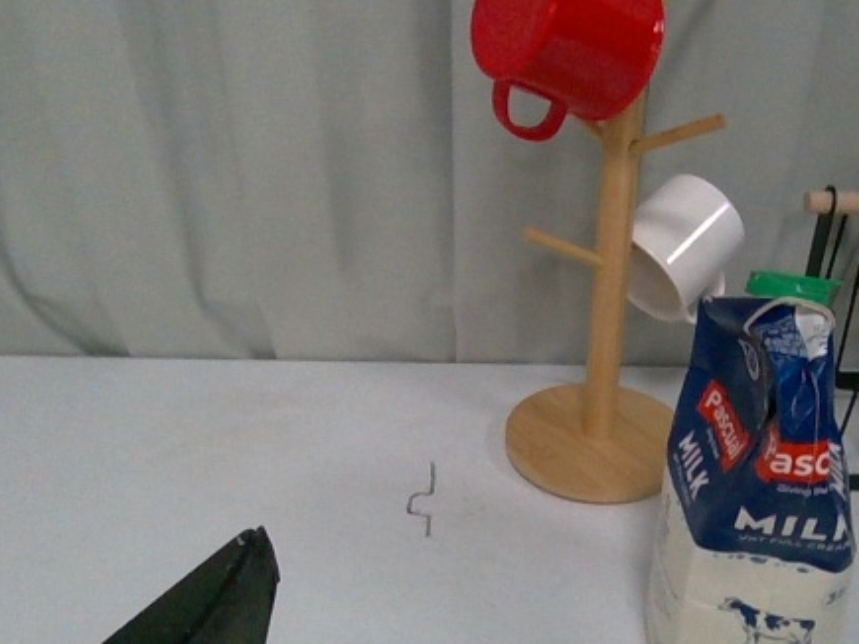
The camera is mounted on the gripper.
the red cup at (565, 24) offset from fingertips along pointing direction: 30cm.
